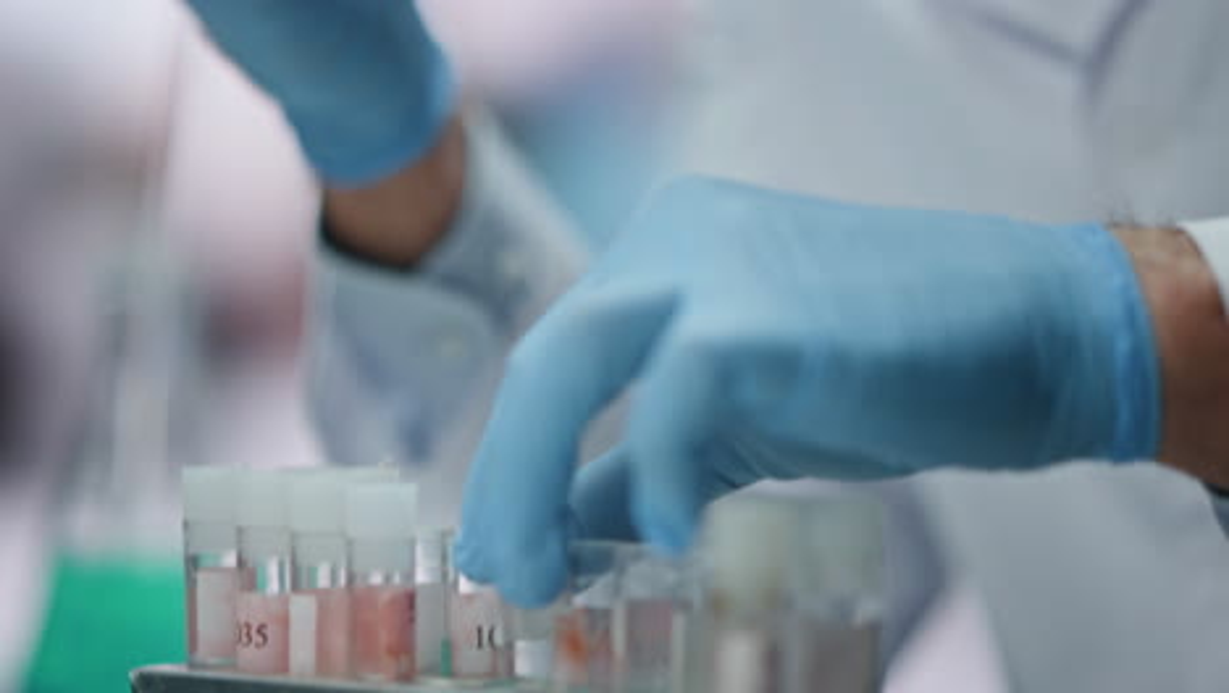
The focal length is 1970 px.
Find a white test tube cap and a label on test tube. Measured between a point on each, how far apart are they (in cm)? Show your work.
White test tube cap: pixel (752, 549), depth ≈ 39.4 cm
Label on test tube: pixel (214, 612), depth ≈ 48.5 cm
Gap across the image ≈ 12.8 cm
Depth gap = 48.5 - 39.4 = 9.1 cm
Total distance = sqrt(gap across the image^2 + depth gap^2) = sqrt(12.8^2 + 9.1^2) = 15.7 cm
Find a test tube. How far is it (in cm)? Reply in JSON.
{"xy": [211, 565], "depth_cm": 49.5}
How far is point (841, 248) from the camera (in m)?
0.457
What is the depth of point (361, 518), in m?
0.478
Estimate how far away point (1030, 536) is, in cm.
71.6
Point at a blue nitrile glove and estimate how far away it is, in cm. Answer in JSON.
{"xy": [804, 368], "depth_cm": 42.8}
